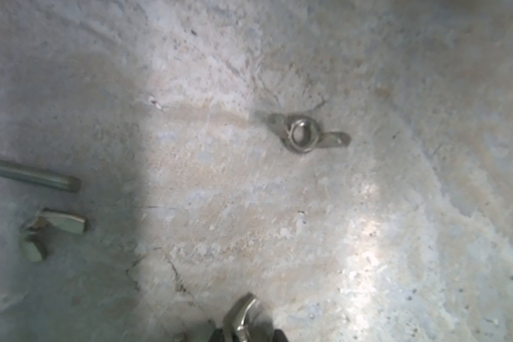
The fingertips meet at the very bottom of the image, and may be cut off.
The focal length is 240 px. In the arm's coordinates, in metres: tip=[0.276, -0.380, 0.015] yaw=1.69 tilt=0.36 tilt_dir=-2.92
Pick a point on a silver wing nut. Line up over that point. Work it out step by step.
Silver wing nut: pixel (240, 327)
Spot straight below the gripper: (250, 327)
Gap right in the image ≈ -0.004 m
Gap up in the image ≈ 0.000 m
Image right, in the arm's axes = (cos(yaw), sin(yaw)) = (cos(1.69), sin(1.69)) = (-0.119, 0.993)
Image up, in the arm's axes = (-sin(yaw), cos(yaw)) = (-0.993, -0.119)
Move = gap right × image right + gap up × image up = -0.004 × (-0.119, 0.993) + 0.000 × (-0.993, -0.119) = (0.000, -0.004) m
Goal = tip + move = (0.276, -0.380) + (0.000, -0.004) = (0.276, -0.384) m
Length of the move = √(0.000² + (-0.004)²) = 0.004 m
Lined up to begin with (within 0.02 m)? 0.004 < 0.02, so yes
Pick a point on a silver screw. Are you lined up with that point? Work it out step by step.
Silver screw: pixel (14, 170)
Spot straight below the gripper: (250, 327)
Gap right in the image ≈ -0.092 m
Gap up in the image ≈ 0.062 m
Image right, in the arm's axes = (cos(yaw), sin(yaw)) = (cos(1.69), sin(1.69)) = (-0.119, 0.993)
Image up, in the arm's axes = (-sin(yaw), cos(yaw)) = (-0.993, -0.119)
Move = gap right × image right + gap up × image up = -0.092 × (-0.119, 0.993) + 0.062 × (-0.993, -0.119) = (-0.051, -0.099) m
Goal = tip + move = (0.276, -0.380) + (-0.051, -0.099) = (0.225, -0.479) m
Length of the move = √((-0.051)² + (-0.099)²) = 0.111 m
Lined up (within 0.02 m)? 0.111 ≥ 0.02, so no
